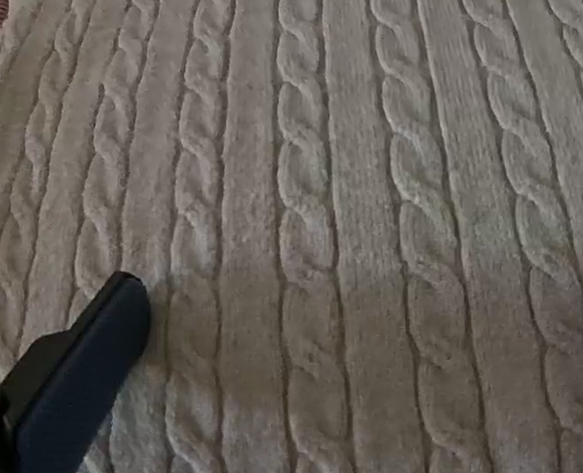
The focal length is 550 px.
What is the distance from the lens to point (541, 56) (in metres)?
0.130

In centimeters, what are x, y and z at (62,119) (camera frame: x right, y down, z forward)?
(-6.7, -3.1, 14.6)

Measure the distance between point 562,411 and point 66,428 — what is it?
9.1 centimetres

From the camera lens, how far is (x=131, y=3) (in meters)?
0.165

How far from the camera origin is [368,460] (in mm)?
100

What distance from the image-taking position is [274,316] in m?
0.115

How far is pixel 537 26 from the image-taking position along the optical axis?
0.445 ft

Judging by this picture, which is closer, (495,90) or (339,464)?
(339,464)

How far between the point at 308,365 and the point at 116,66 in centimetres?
10.2

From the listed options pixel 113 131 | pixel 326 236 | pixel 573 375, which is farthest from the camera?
pixel 113 131

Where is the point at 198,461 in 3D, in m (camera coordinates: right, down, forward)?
(-0.020, 0.046, 0.104)

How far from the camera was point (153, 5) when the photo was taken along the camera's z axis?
160mm

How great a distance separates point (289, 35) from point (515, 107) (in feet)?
0.217

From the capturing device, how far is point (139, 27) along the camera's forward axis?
158 mm

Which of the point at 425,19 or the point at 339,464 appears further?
the point at 425,19

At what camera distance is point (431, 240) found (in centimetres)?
11.6

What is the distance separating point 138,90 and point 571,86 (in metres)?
0.119

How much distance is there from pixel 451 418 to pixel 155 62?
12.1 cm

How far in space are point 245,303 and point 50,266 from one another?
2.01 inches

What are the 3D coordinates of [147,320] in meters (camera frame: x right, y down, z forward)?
(-0.032, 0.019, 0.116)

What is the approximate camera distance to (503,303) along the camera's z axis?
108mm

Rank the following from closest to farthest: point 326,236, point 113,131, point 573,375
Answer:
point 573,375 → point 326,236 → point 113,131

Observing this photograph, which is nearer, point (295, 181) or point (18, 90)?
point (295, 181)
